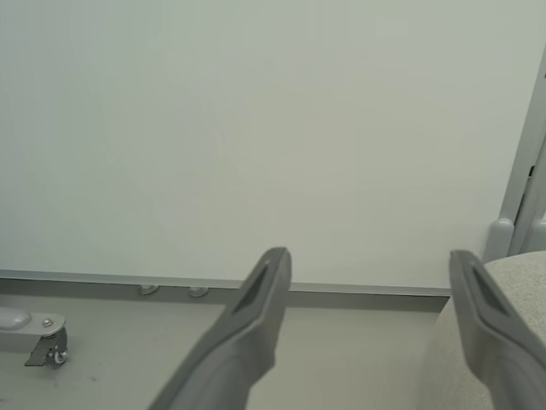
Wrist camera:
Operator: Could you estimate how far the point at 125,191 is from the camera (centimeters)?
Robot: 71.2 centimeters
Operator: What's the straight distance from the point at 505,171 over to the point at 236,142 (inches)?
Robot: 16.7 inches
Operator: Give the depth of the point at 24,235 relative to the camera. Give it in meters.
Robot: 0.791 meters
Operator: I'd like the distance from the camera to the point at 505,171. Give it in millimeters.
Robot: 575 millimeters
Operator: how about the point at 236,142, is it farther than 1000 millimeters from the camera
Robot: no
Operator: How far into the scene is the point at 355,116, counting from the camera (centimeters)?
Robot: 58.4 centimeters
